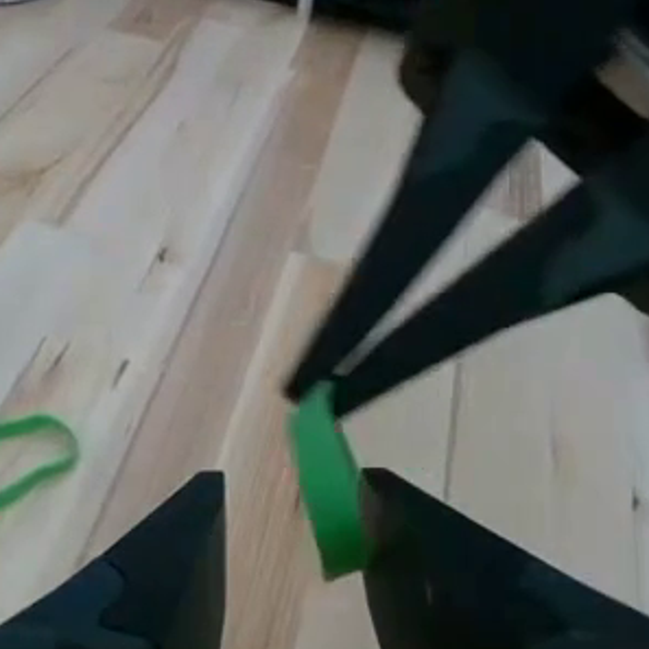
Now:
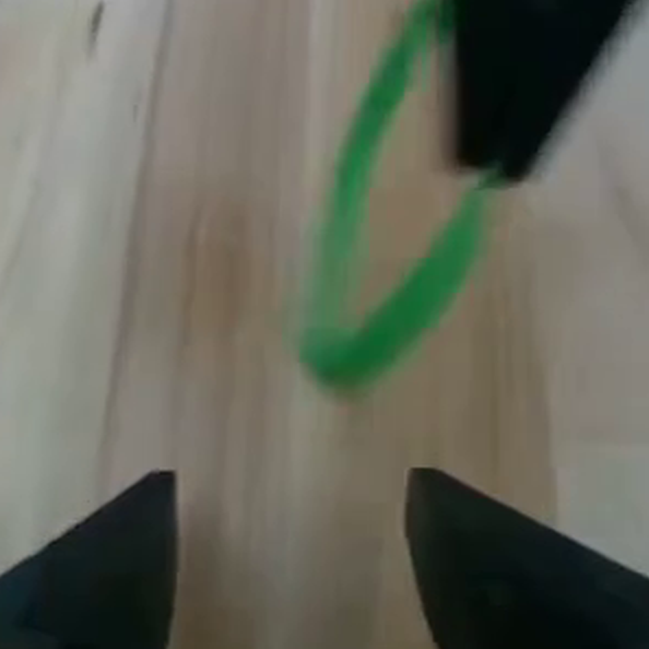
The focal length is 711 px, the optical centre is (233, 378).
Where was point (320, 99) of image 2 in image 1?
[228, 448]
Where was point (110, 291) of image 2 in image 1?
[85, 525]
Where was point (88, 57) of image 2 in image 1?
[111, 388]
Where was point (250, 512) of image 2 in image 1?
out of view
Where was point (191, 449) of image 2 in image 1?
hidden
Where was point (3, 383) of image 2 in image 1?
[13, 560]
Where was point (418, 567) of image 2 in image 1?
on the gripper
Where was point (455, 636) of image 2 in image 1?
on the gripper
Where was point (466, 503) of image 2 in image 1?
on the gripper
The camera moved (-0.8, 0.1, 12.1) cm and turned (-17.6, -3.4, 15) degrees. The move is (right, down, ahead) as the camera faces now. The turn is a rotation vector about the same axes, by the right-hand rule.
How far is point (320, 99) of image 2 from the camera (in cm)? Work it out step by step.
In image 1: (228, 448)
Lens distortion: small
Without the rotation = (228, 448) rotated by (17.6, 3.4, -15) degrees = (260, 223)
Shift in y = 223 - 99 = 124 px
Pixels from centre = 223 - 378 = -155 px
Depth = (focal length · move down - pixels from centre · move ahead) / shift = (711 · 0.1 - (-155) · 12.1) / 124 = (71.1 - (-1875.5)) / 124 = 1946.6 / 124 = 15.7 cm
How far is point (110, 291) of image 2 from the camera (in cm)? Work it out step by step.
In image 1: (85, 525)
Lens distortion: small
Without the rotation = (85, 525) rotated by (17.6, 3.4, -15) degrees = (145, 333)
Shift in y = 333 - 291 = 42 px
Pixels from centre = 333 - 378 = -45 px
Depth = (focal length · move down - pixels from centre · move ahead) / shift = (711 · 0.1 - (-45) · 12.1) / 42 = (71.1 - (-544.5)) / 42 = 615.6 / 42 = 14.7 cm
